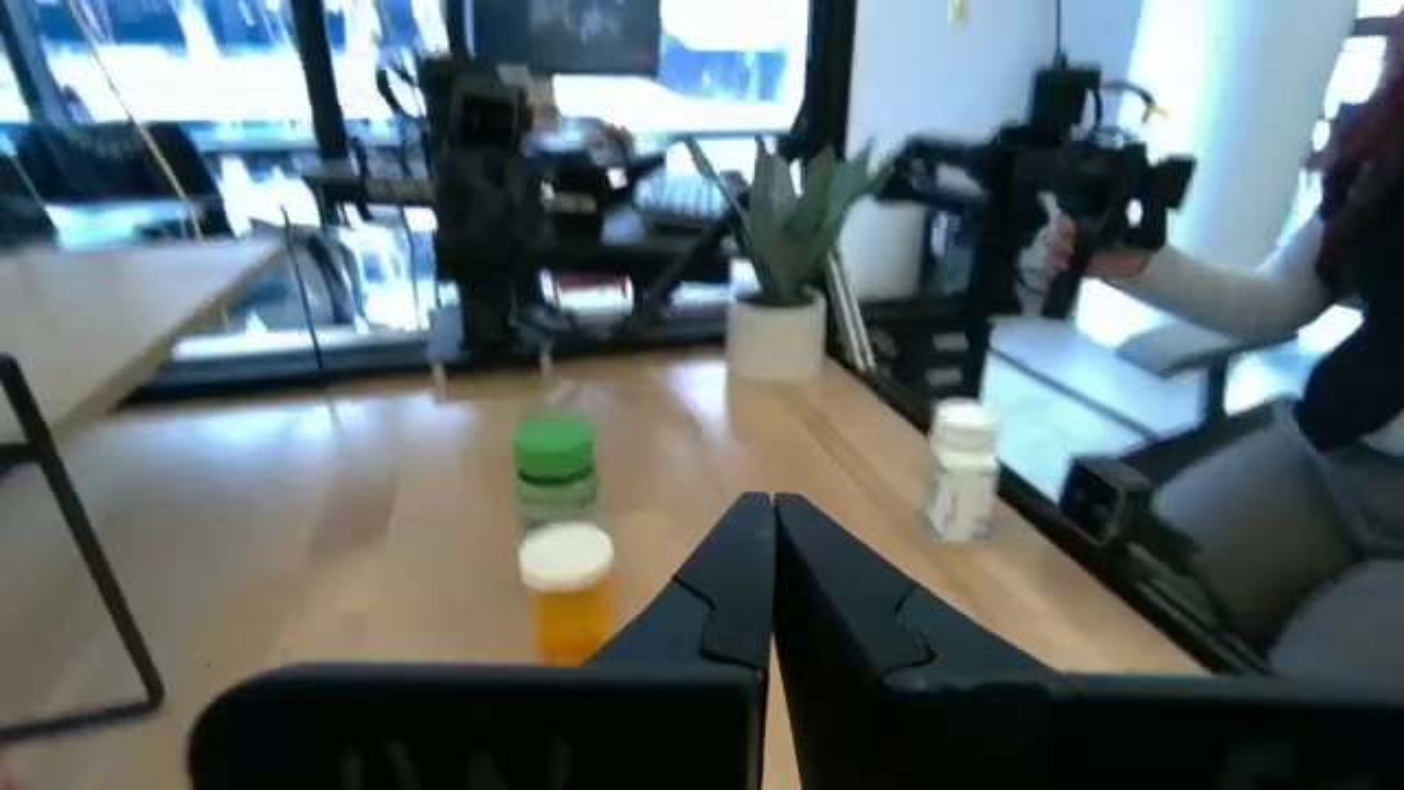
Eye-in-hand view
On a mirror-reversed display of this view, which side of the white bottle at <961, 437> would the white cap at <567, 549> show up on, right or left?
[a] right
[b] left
a
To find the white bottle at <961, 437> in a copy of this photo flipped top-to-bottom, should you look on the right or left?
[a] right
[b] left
a
